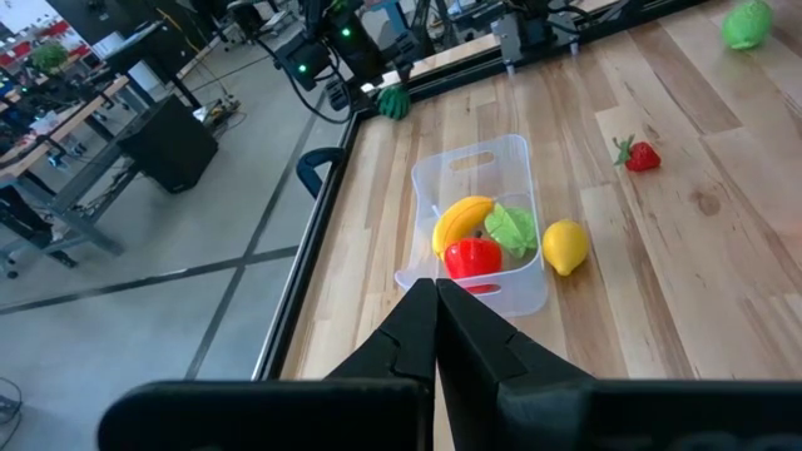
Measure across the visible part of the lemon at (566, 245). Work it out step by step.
Real size ≈ 4.8 cm
Opposite edges: (549, 226), (582, 263)
Size in the image = √((582 - 549)² + (263 - 226)²) = 50 px
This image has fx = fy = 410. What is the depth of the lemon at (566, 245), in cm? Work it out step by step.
Depth = focal length × real size / size in the image = 410 × 4.8 / 50 = 39.4 cm
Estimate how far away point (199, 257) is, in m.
2.545
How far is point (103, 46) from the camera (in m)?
3.099
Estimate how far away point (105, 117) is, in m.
3.121
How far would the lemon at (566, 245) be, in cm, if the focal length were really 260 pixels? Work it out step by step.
Depth = focal length × real size / size in the image = 260 × 4.8 / 50 = 25.0 cm
